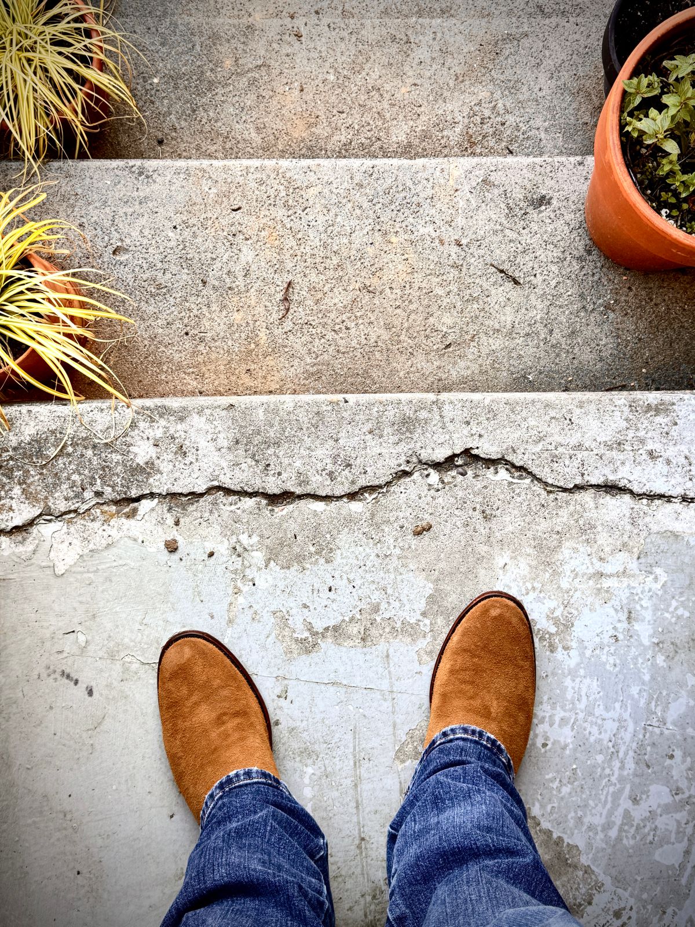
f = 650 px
The span of the pair of tan suede boots at (241, 718) along its longest direction is 377 mm.
The tan suede boot at (208, 715) sits 673 mm from the camera.
The photo places the frayed denim cuff at (468, 749) at a depth of 632 mm.
The real width of the tan suede boot at (208, 715) is roughly 104 mm.
The pair of tan suede boots at (241, 718) has a depth from the camera of 659 mm.
